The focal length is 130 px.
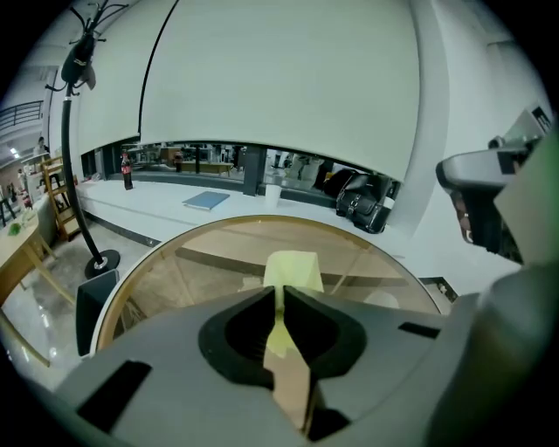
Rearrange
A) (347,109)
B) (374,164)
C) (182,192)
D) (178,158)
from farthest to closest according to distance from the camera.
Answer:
(178,158), (182,192), (374,164), (347,109)

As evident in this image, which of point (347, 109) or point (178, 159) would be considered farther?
point (178, 159)

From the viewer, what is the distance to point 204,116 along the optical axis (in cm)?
51.2

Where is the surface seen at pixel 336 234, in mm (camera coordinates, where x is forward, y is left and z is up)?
(405, -185, -37)

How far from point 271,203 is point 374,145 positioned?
2.028 ft

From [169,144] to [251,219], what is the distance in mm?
803

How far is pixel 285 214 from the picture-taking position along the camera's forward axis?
620mm

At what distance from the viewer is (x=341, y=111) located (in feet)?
1.573

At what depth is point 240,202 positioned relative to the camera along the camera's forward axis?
660mm

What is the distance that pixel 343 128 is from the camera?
51.7 cm

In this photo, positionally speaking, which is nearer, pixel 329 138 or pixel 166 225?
pixel 329 138

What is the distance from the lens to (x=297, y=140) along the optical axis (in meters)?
0.560

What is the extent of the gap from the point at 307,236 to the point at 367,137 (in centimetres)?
60.3

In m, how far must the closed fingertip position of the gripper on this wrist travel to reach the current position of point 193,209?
0.594

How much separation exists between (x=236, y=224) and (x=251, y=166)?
0.448 m

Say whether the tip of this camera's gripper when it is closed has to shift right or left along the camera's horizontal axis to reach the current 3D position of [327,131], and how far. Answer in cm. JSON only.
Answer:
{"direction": "right", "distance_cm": 22.2}

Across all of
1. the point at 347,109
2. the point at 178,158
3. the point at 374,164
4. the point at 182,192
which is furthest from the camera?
the point at 178,158

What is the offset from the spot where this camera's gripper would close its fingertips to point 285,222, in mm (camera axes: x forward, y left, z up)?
(309, -11, 56)

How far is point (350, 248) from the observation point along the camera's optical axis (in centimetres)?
36.9

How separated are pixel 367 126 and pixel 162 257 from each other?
91.0 centimetres

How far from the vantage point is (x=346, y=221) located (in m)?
0.670

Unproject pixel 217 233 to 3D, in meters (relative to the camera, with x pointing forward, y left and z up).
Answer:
(0.318, 0.156, -0.027)

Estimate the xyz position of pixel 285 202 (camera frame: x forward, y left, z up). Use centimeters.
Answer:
(74.3, -3.4, 11.3)

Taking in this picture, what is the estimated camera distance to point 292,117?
511 millimetres

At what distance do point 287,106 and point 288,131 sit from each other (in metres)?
0.118

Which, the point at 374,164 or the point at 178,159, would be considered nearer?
the point at 374,164
